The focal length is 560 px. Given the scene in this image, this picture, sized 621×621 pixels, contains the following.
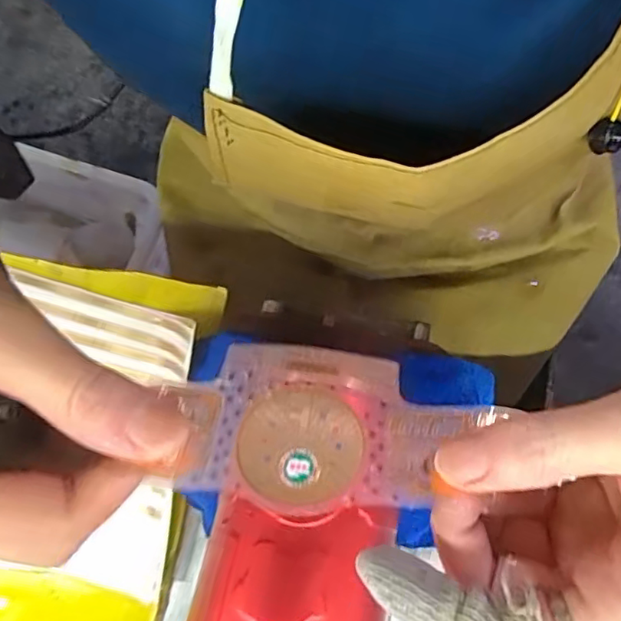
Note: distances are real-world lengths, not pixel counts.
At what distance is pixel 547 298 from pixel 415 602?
343 millimetres

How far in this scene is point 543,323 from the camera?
1.486 feet

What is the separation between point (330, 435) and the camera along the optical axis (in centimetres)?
18.6

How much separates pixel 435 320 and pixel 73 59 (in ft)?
3.460

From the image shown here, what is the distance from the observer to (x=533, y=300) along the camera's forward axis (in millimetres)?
446

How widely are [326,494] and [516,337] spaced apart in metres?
0.321

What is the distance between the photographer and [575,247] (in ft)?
1.424

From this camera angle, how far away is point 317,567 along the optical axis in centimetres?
22.8

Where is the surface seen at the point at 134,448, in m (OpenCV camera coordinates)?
(-0.050, 0.039, 0.174)

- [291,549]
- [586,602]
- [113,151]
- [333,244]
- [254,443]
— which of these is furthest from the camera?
[113,151]

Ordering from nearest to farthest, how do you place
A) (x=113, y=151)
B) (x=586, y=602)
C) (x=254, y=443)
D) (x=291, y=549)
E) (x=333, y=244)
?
(x=586, y=602)
(x=254, y=443)
(x=291, y=549)
(x=333, y=244)
(x=113, y=151)

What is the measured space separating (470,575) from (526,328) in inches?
12.15

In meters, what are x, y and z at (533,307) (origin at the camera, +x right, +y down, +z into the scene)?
(0.186, -0.003, 0.448)

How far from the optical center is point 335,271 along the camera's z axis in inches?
18.72

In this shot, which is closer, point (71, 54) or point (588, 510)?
point (588, 510)

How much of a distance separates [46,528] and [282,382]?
78mm

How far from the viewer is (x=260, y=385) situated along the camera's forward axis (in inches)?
7.70

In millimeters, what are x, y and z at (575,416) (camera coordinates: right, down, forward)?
(77, 31, 158)

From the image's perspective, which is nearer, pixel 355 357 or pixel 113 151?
pixel 355 357

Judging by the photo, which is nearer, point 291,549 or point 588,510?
point 588,510

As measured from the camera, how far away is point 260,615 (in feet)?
0.732

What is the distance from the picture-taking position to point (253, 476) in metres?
0.180

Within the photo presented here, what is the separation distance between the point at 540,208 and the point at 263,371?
1.043ft
